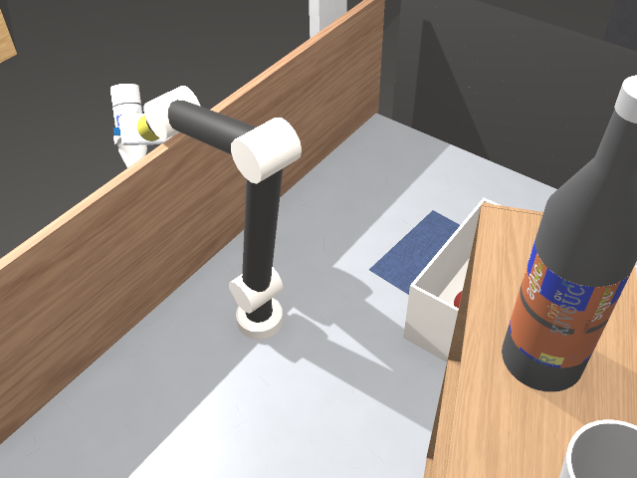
Question: Which of the spot at pixel (452, 359) or the bottle at (578, 261) is the shorter distance from the camera?
Answer: The bottle at (578, 261) is closer to the camera.

Question: Who's farther from the camera here, the spot at pixel (280, 306) or the spot at pixel (450, 173)?
Answer: The spot at pixel (450, 173), by depth.

Question: what depth is the spot at pixel (320, 100) at
Answer: 1.70 m.

Question: Give me the range from the camera to the spot at pixel (239, 313).
Answer: 1.45 m, roughly.

Question: Range to the spot at pixel (475, 216)?
Answer: Around 1.47 m.

Question: depth of the spot at pixel (602, 433)
Answer: The camera is 0.50 m from the spot at pixel (602, 433).

